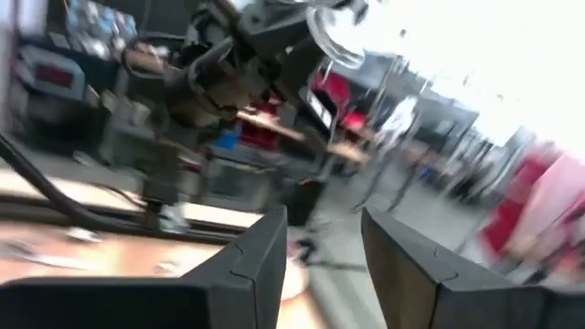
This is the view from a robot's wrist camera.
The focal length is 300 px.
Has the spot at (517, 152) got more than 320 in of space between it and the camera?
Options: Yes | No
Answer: No
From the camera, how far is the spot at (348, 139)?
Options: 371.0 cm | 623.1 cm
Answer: 371.0 cm
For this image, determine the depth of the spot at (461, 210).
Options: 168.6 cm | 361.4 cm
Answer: 361.4 cm
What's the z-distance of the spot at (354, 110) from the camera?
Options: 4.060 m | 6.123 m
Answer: 4.060 m
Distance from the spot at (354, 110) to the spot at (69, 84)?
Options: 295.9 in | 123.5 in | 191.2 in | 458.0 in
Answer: 123.5 in
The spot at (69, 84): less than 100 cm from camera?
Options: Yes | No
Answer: No
